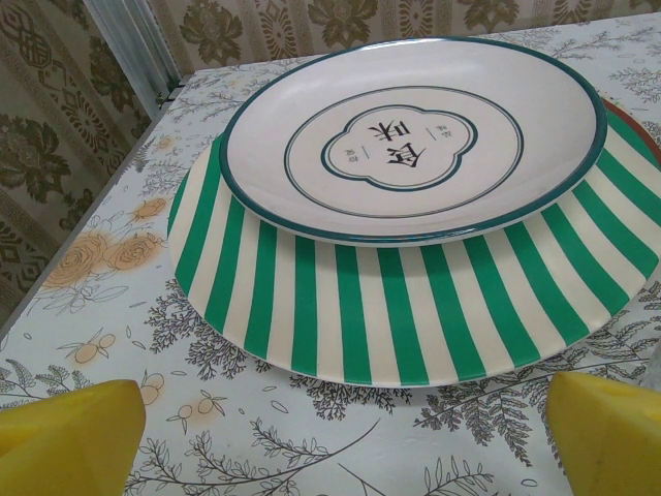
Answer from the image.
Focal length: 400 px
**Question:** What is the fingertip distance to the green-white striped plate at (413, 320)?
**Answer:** 7.2 centimetres

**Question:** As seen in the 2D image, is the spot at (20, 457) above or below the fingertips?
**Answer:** below

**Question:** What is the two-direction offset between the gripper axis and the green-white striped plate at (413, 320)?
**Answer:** 2.9 centimetres right, 2.3 centimetres down

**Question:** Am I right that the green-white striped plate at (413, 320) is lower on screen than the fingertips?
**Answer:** no

